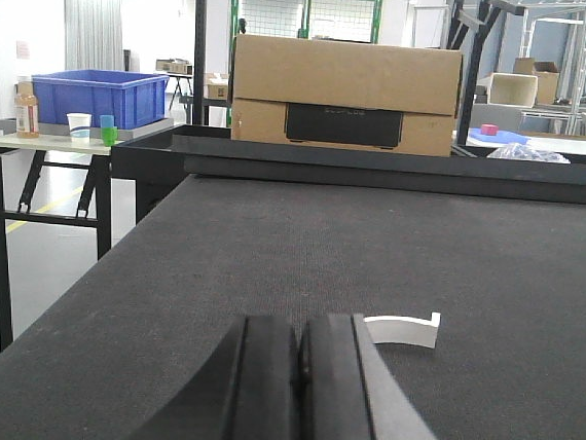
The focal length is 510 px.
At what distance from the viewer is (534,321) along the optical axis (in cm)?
53.1

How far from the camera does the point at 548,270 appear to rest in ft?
2.194

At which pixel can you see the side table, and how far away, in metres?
[13,140], 1.417 metres

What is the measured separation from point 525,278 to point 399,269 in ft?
0.516

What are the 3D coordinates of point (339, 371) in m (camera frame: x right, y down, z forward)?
(0.008, 0.026, 0.090)

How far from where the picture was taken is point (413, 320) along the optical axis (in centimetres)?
46.5

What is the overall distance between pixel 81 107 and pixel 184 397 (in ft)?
5.257

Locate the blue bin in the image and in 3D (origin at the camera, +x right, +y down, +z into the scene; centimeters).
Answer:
[101, 97], at (-57.3, -36.8, 151.0)

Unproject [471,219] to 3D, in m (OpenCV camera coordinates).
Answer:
(0.304, -0.001, 0.870)

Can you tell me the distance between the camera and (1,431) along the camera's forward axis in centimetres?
32.8

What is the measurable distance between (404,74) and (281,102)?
0.819ft

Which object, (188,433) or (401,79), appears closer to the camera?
(188,433)

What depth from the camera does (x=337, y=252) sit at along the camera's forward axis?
67.2cm

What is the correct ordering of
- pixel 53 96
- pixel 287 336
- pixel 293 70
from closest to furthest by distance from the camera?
1. pixel 287 336
2. pixel 293 70
3. pixel 53 96

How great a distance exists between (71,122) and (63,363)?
1204 mm

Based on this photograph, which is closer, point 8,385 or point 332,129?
point 8,385

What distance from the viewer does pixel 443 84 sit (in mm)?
1004

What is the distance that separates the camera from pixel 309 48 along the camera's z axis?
986mm

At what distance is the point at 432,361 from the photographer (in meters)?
0.445
